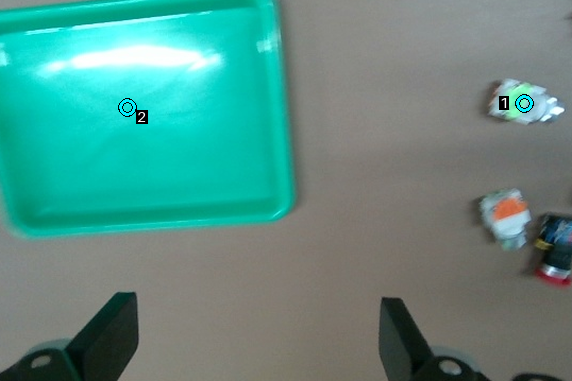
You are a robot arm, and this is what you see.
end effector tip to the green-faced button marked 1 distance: 14.9 inches
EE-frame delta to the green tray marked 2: 6.5 inches to the left, 3.9 inches up, 11.9 inches forward
